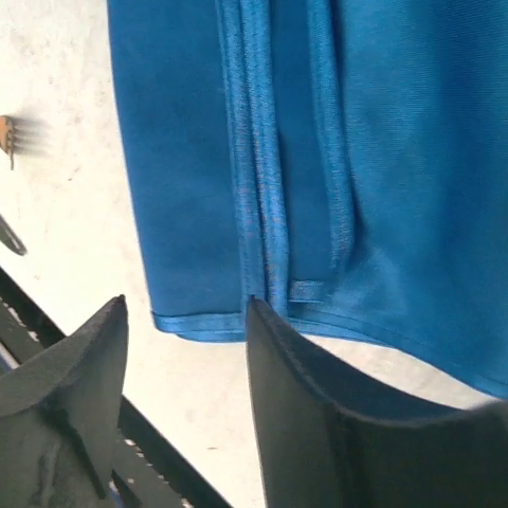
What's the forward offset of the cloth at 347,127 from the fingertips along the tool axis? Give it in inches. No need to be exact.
2 in

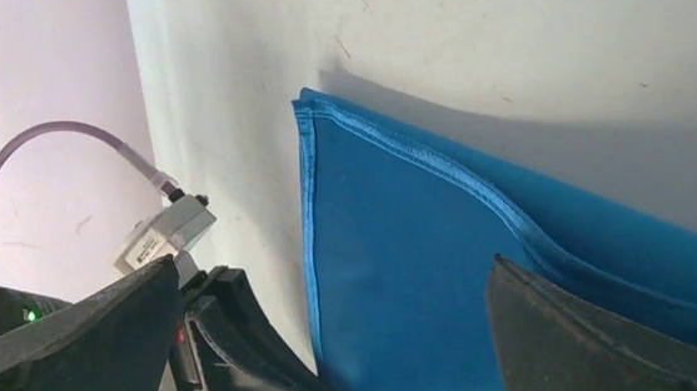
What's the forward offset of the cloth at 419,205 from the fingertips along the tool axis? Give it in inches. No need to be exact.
2 in

